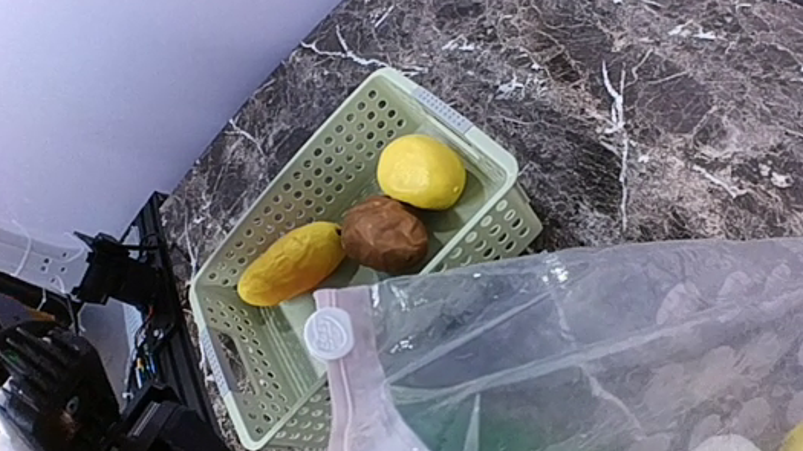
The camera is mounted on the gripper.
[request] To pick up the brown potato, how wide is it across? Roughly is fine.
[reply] 8 cm
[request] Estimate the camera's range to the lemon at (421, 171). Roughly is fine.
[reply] 42 cm
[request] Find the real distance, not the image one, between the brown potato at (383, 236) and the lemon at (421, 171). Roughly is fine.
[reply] 6 cm
